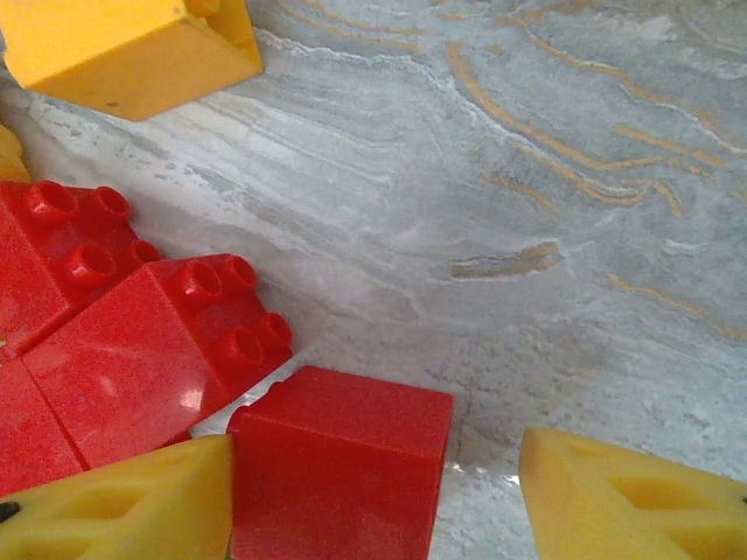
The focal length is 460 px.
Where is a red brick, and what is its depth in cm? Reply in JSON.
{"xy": [337, 467], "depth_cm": 8.4}
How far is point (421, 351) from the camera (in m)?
0.110
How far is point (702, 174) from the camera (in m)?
0.093
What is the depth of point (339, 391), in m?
0.103
